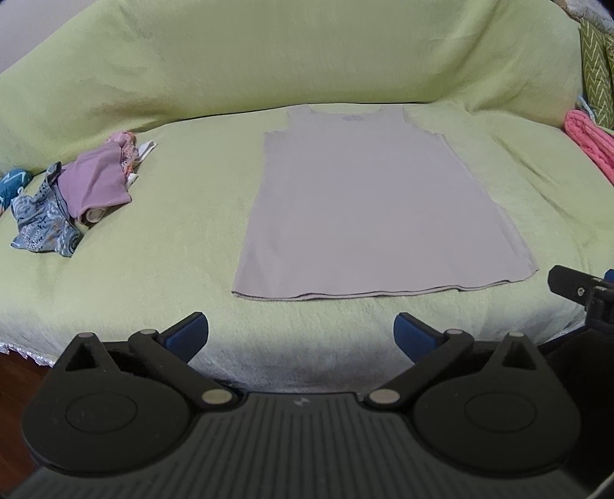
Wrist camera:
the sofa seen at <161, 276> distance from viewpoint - 32.6 cm.
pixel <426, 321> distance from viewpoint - 26.6 cm.
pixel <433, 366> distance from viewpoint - 7.0 cm.
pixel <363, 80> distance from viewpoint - 61.0 cm.
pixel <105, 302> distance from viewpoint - 30.7 cm.
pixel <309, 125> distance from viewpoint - 54.9 cm.
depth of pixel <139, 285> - 32.0 cm.
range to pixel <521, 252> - 29.5 cm.
